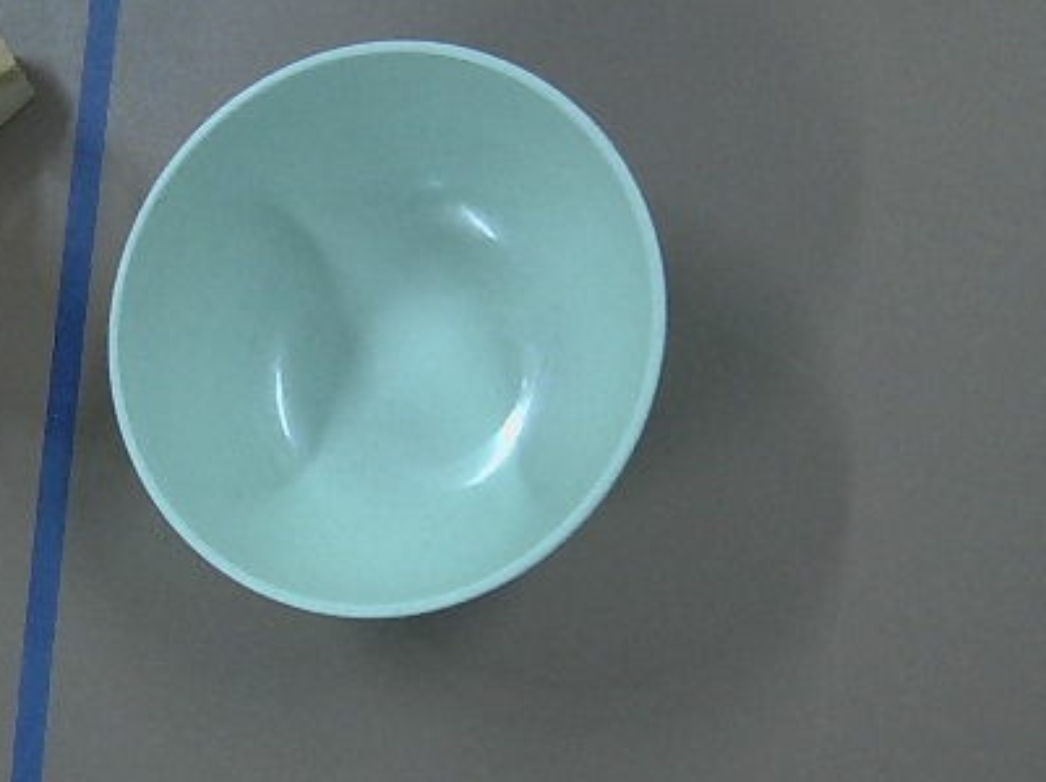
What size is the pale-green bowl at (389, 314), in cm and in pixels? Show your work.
Real span ≈ 13.4 cm
Opposite edges: (387, 43), (387, 616)
Span in pixels = 616 − 43 = 573 px
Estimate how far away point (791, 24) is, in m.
0.316
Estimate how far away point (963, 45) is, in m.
0.304
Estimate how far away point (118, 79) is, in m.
0.370
